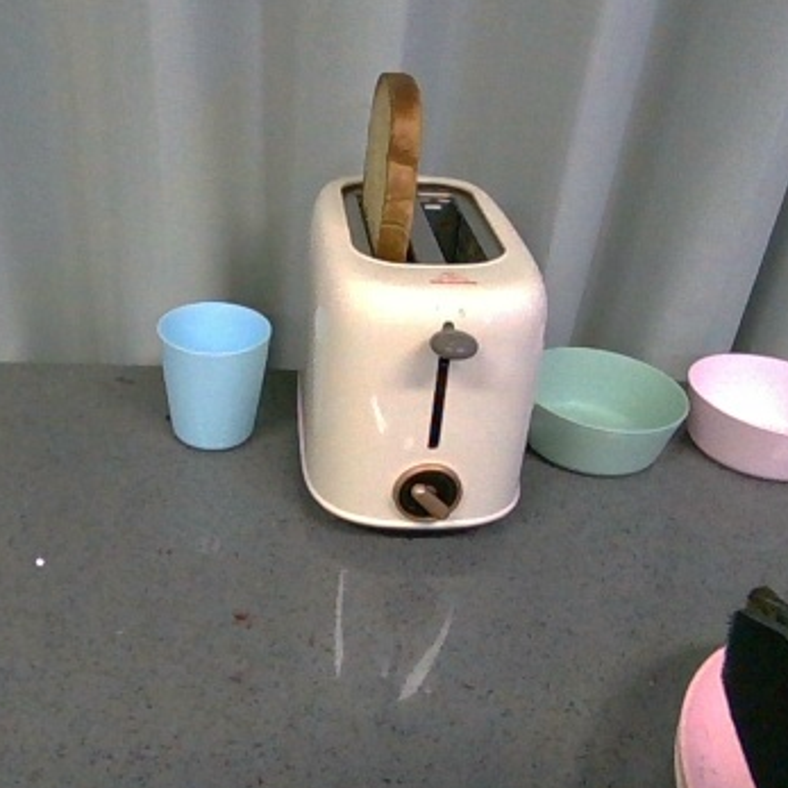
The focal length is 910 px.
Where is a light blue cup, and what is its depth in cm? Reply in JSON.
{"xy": [214, 407], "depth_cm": 62.3}
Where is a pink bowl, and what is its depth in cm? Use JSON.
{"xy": [755, 396], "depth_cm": 70.4}
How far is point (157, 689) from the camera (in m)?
0.457
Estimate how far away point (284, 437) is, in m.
0.664
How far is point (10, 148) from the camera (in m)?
0.667
